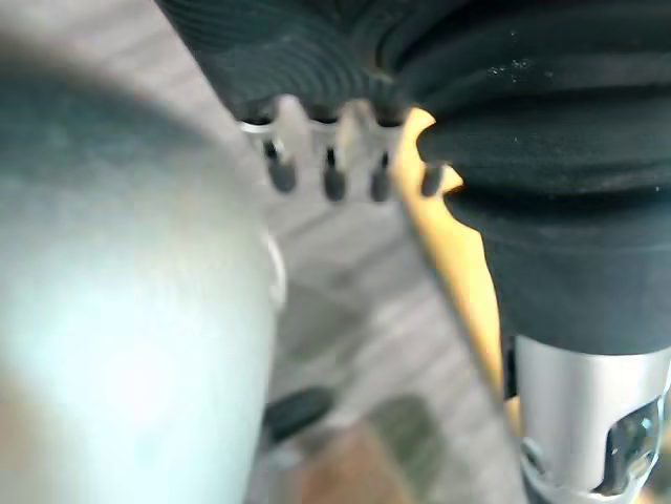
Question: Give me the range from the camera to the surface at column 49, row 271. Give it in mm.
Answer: 93 mm

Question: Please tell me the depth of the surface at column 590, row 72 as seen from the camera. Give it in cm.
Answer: 4.9 cm

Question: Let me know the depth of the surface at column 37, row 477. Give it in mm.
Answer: 83 mm

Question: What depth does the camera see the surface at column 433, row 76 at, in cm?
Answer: 6.5 cm

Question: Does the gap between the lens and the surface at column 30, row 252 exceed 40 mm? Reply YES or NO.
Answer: YES

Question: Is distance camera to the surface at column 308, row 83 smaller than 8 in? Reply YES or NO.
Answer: YES

